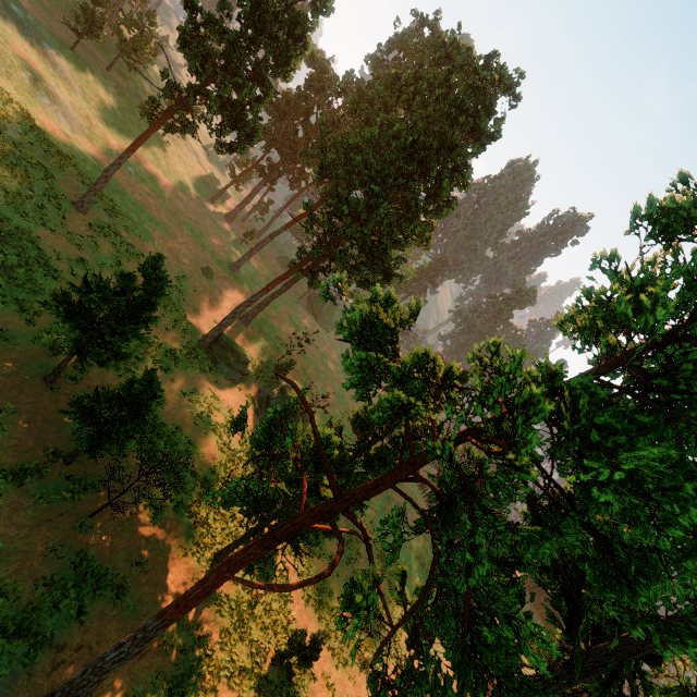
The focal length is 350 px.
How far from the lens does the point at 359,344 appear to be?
26.2ft

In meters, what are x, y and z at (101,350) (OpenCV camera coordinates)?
(-10.88, 0.07, 15.38)

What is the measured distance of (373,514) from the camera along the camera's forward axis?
122ft

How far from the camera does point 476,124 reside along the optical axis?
24078 mm

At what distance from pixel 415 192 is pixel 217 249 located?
98.5 ft

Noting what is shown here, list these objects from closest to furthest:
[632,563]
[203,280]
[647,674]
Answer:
[632,563] < [647,674] < [203,280]

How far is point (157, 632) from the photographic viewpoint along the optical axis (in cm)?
880

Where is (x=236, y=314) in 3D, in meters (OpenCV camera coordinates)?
(-9.99, -3.07, 31.19)

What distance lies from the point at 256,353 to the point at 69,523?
85.9 feet

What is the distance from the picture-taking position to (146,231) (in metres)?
34.2

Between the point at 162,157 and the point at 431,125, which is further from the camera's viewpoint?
the point at 162,157

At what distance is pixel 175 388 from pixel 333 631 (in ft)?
65.0

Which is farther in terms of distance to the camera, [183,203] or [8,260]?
[183,203]

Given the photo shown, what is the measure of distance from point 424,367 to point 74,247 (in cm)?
2821

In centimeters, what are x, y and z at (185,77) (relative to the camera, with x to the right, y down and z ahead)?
(-3653, -6072, 7819)

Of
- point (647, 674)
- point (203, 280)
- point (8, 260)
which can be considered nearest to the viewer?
point (647, 674)

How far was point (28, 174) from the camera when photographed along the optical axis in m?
23.8

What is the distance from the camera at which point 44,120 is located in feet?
93.2

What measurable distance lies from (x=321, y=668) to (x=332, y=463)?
14.0 meters

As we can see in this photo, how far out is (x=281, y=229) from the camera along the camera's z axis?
4447 cm

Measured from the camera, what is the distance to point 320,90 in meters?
48.4

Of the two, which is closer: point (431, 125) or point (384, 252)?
point (384, 252)

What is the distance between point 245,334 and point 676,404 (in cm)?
3867
